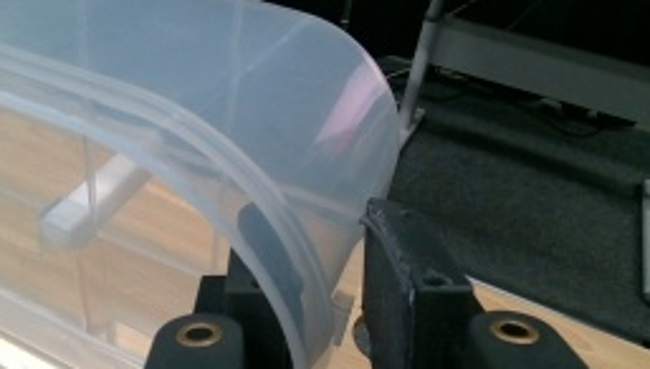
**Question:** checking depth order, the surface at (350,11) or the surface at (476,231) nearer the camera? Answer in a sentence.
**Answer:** Out of the surface at (350,11) and the surface at (476,231), closest to the camera is the surface at (476,231).

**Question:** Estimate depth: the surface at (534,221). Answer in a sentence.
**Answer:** The distance between the lens and the surface at (534,221) is 1.56 m.

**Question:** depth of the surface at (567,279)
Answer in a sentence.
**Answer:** Measured from the camera, the surface at (567,279) is 1.40 m away.

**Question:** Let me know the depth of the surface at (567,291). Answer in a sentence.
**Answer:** Along the camera's viewing axis, the surface at (567,291) is 1.37 m out.

